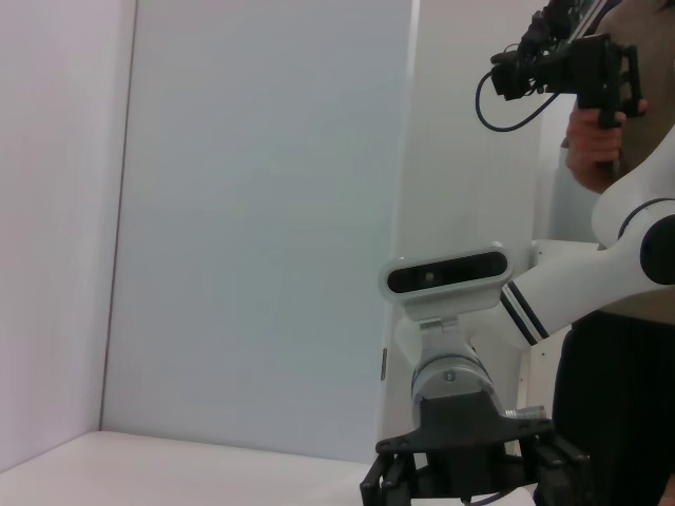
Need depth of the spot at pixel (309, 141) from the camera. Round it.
87 centimetres
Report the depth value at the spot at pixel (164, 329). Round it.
90 centimetres
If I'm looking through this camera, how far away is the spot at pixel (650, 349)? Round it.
93 centimetres
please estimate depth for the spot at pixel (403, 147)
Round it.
86 centimetres
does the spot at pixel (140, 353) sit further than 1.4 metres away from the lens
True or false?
false
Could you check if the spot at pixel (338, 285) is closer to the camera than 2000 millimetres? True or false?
true
